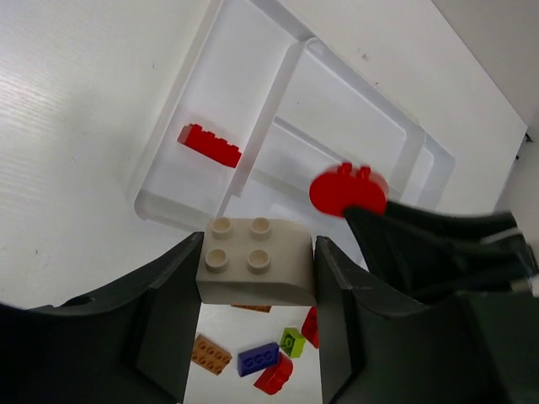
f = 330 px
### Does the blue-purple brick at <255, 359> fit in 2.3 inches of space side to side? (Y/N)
Y

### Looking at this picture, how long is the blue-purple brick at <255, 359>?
2.5 inches

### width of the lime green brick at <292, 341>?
1.3 inches

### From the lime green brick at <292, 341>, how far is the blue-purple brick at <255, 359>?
2.4 inches

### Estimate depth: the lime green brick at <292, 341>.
19.6 inches

